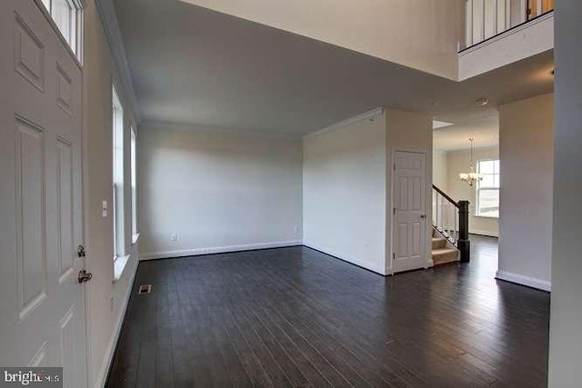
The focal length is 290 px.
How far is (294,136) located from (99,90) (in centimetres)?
505

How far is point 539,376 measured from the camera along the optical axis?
6.91 ft

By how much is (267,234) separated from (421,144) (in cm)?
365

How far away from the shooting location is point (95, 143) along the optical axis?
6.23 feet

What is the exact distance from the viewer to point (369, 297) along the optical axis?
3.68 m

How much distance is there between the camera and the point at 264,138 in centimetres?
656

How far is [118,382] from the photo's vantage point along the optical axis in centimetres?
205

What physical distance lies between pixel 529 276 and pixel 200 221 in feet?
18.2

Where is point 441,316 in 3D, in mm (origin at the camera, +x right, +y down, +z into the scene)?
(1592, 1298, 3105)

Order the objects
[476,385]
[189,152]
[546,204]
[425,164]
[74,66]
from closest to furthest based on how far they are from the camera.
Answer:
[74,66] → [476,385] → [546,204] → [425,164] → [189,152]

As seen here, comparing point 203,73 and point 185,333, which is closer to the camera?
point 185,333

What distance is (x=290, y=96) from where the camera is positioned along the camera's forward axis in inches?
161

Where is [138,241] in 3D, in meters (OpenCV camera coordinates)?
(-2.77, 0.86, 5.34)

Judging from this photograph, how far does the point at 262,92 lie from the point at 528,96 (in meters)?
3.62

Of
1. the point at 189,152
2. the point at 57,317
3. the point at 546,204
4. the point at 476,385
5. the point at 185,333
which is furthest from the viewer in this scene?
the point at 189,152

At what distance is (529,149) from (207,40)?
439 cm

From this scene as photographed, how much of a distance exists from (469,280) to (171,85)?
499 cm

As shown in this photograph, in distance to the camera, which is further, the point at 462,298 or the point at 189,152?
the point at 189,152

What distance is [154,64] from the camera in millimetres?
3061

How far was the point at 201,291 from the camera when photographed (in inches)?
153

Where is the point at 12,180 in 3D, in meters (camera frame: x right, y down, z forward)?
(-0.84, -0.04, 0.88)

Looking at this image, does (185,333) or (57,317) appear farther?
(185,333)

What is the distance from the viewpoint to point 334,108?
4652mm
